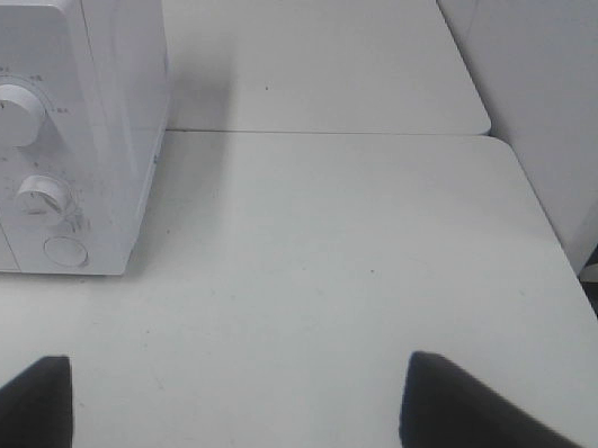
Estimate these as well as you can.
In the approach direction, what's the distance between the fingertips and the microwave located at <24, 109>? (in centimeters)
approx. 26.6 cm
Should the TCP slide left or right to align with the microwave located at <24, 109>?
left
